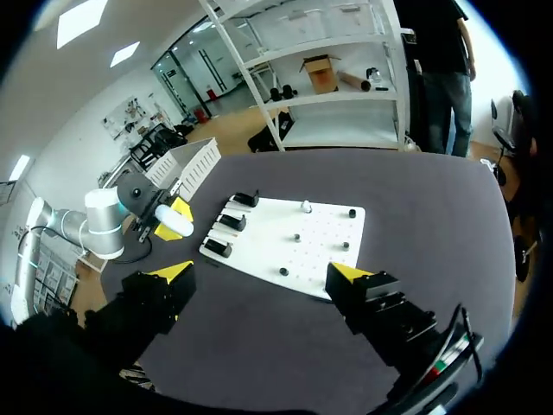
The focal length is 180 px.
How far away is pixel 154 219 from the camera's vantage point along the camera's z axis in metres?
0.270

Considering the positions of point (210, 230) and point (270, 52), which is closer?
point (210, 230)

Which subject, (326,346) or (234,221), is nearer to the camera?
(326,346)

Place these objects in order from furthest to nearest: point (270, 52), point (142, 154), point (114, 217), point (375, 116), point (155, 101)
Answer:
point (155, 101), point (142, 154), point (375, 116), point (270, 52), point (114, 217)

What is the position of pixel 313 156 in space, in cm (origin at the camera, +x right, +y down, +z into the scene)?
(11.8, -11.3, 43.5)

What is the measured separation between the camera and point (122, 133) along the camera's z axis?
120.78 inches

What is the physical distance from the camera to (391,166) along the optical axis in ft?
1.035

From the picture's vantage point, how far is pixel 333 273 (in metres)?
0.097

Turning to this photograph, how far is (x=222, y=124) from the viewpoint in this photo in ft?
11.352

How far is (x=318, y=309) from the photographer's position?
0.214 metres

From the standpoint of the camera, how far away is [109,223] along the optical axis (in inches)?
11.45

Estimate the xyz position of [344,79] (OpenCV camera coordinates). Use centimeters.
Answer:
(65.0, -100.8, 116.5)

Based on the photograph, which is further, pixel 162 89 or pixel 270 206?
pixel 162 89

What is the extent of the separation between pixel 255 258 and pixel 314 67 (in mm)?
1249

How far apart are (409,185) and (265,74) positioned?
3.653 metres

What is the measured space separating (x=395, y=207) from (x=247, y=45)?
346.7cm

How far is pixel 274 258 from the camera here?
28.8 centimetres

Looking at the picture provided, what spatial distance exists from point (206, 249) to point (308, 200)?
0.756 ft

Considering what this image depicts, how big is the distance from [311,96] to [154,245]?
4.450ft

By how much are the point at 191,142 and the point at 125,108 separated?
6.708 ft

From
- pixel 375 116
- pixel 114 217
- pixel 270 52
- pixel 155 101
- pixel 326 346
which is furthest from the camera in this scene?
pixel 155 101

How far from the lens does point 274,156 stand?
0.499m

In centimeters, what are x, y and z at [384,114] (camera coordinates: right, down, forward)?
(117.9, -86.3, 137.5)
